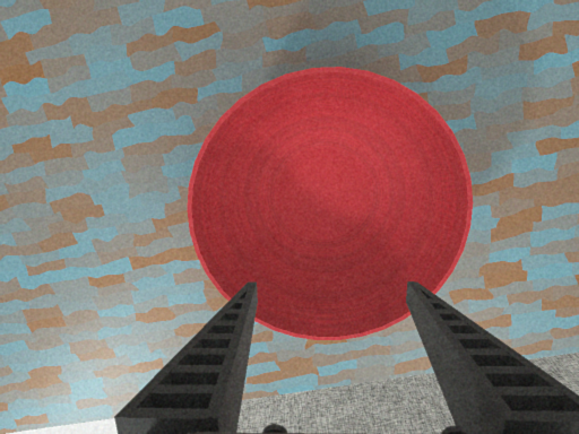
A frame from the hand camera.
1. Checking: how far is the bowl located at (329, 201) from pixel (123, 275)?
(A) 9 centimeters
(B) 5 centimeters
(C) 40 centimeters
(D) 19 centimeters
(D)
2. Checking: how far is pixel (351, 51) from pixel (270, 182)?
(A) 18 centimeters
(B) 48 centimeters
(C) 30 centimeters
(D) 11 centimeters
(D)
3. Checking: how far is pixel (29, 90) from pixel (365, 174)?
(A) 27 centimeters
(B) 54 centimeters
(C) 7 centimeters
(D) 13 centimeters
(A)
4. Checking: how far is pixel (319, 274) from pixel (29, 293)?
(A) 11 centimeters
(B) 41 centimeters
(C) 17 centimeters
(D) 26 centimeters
(D)
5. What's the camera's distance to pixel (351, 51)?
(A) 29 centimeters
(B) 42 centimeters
(A)
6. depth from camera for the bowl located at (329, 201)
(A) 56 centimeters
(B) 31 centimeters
(B)
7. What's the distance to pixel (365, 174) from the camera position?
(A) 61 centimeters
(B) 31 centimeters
(B)
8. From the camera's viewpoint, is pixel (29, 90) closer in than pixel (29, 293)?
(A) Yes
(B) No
(A)
